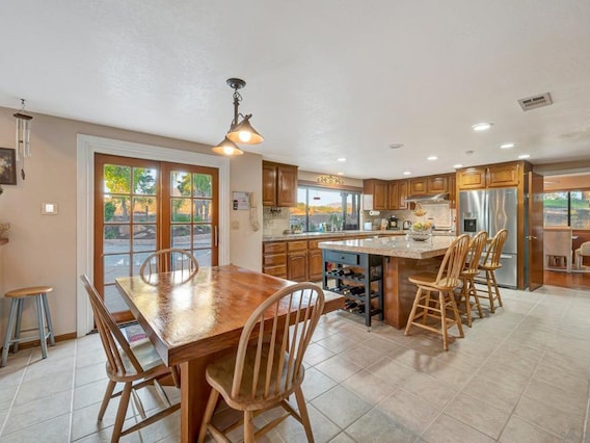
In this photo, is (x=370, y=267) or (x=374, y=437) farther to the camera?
(x=370, y=267)

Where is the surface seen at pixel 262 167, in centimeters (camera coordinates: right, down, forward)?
(-53, -88, 445)

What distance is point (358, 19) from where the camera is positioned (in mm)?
1350

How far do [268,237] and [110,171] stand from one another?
90.5 inches

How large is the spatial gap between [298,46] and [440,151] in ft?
10.3

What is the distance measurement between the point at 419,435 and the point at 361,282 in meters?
1.74

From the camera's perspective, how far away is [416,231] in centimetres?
366

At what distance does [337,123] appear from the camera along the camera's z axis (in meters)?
2.84

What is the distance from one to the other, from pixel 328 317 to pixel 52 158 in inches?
133

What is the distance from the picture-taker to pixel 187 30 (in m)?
1.47

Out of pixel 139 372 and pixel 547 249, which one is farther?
pixel 547 249

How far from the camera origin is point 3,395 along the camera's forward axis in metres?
1.93

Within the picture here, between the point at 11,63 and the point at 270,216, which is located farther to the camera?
the point at 270,216

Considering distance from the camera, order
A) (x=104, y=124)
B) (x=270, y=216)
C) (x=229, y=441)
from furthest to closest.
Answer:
(x=270, y=216)
(x=104, y=124)
(x=229, y=441)

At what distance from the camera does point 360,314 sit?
3.17 meters

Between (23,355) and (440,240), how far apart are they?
4659mm

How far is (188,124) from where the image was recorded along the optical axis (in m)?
2.91

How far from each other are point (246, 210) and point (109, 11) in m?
2.87

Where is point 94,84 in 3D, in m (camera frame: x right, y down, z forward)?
(-1.50, -1.03, 2.08)

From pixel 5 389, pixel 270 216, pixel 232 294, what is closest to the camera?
pixel 232 294

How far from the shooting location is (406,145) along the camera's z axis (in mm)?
3616

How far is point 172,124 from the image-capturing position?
9.57 ft

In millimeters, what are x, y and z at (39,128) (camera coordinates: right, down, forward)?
(-2430, -889, 2676)
